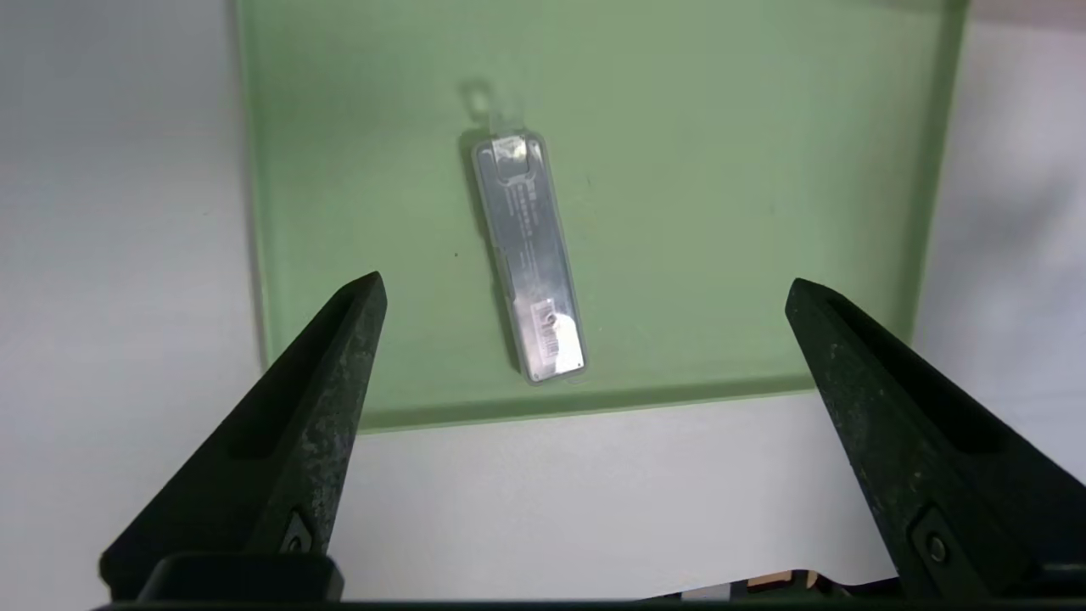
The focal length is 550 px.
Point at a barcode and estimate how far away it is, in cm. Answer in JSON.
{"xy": [545, 316], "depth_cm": 28.0}
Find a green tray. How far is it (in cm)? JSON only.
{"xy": [736, 117], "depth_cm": 30.0}
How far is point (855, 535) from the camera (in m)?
0.40
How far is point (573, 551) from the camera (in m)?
0.33
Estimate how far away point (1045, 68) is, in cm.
35.4
